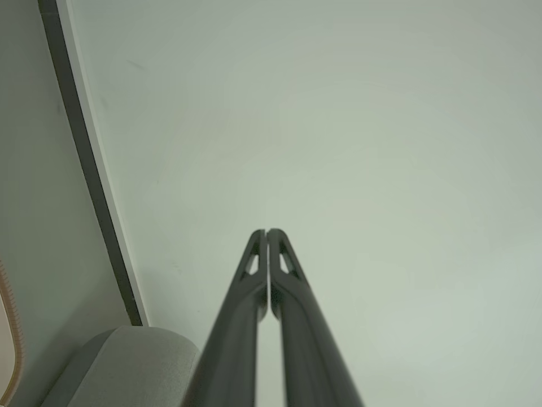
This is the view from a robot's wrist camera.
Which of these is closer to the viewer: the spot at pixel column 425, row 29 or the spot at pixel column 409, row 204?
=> It looks like the spot at pixel column 425, row 29 is nearer.
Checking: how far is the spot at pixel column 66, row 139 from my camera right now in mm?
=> I'd say 650 mm.
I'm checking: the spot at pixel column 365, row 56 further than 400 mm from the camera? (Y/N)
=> Y.
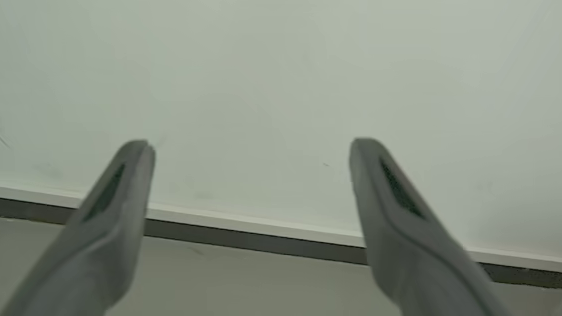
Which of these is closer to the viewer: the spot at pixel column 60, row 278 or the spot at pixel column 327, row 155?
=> It looks like the spot at pixel column 60, row 278 is nearer.
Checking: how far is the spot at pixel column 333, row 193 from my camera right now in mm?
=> I'd say 852 mm.
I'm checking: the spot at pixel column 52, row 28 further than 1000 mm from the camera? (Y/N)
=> N.
